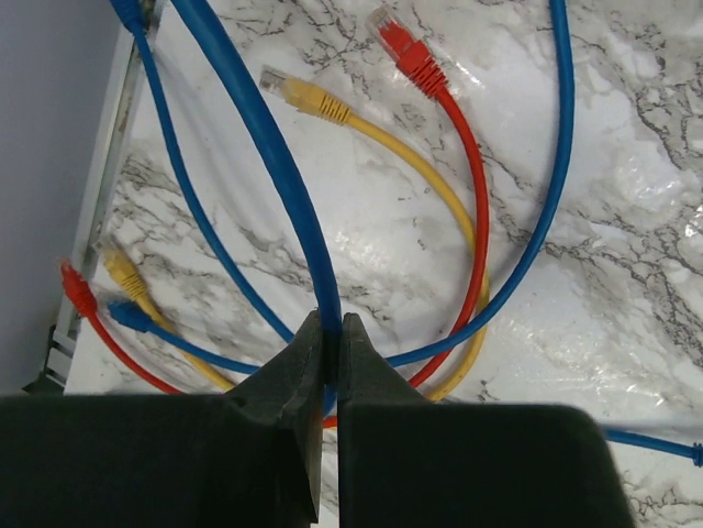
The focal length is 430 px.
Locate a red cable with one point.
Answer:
(480, 209)

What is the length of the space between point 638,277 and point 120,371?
33.0cm

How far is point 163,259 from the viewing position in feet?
0.879

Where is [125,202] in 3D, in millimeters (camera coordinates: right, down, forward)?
(-140, -41, 262)

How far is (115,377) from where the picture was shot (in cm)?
31.0

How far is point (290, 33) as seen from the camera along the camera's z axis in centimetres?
20.9

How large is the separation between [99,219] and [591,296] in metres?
0.297

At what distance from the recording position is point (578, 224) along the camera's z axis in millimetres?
206

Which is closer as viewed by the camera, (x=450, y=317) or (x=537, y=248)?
(x=537, y=248)

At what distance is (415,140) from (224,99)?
10.4 cm

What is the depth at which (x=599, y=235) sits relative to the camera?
205 millimetres

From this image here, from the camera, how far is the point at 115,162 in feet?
0.878

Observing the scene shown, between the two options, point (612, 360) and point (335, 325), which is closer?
point (335, 325)

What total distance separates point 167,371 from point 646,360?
29.0cm

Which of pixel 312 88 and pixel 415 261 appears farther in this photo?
pixel 415 261

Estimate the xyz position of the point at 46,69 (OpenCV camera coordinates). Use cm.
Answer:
(-16.7, -10.8, 23.1)

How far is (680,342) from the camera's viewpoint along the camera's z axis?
0.693 ft

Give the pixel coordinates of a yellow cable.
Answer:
(406,154)

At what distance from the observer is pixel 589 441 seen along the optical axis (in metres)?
0.033
